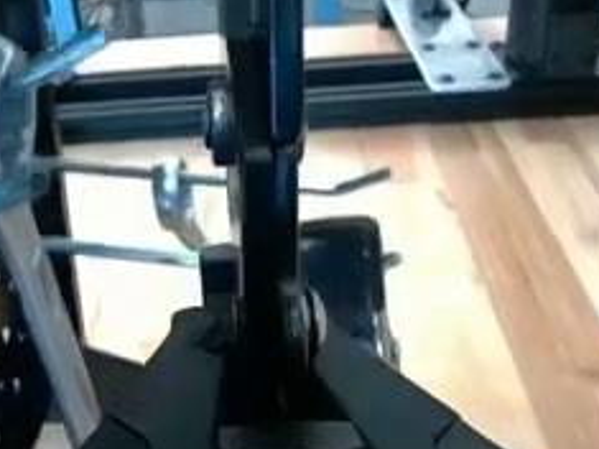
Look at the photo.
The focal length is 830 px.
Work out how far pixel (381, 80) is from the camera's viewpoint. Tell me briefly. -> Approximately 59.1 centimeters.
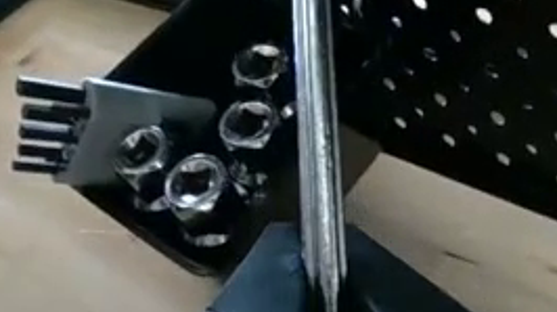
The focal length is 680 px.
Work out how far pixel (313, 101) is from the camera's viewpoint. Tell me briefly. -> Approximately 9.5 centimeters.
